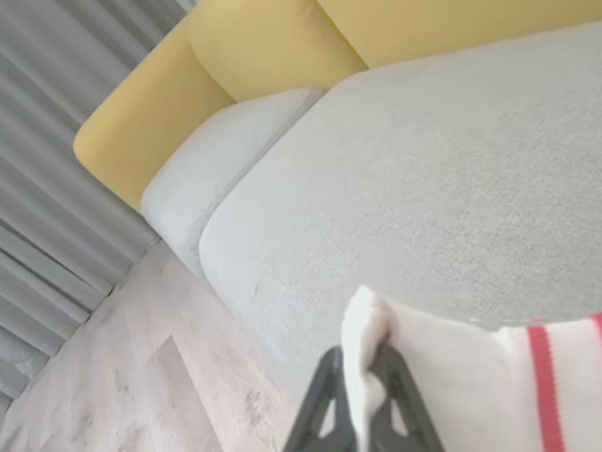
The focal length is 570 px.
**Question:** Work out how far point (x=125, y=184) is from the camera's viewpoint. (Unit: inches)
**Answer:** It's about 95.4 inches away.

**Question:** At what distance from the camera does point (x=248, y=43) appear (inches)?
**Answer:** It's 69.9 inches away.

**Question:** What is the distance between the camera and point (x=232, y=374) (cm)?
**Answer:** 145.3 centimeters from the camera.

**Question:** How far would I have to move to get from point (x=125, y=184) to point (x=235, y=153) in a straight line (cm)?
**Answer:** My estimate is 106.8 centimeters.

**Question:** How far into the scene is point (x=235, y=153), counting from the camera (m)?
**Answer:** 1.504 meters, roughly.

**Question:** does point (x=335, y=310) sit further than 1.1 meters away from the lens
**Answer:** No

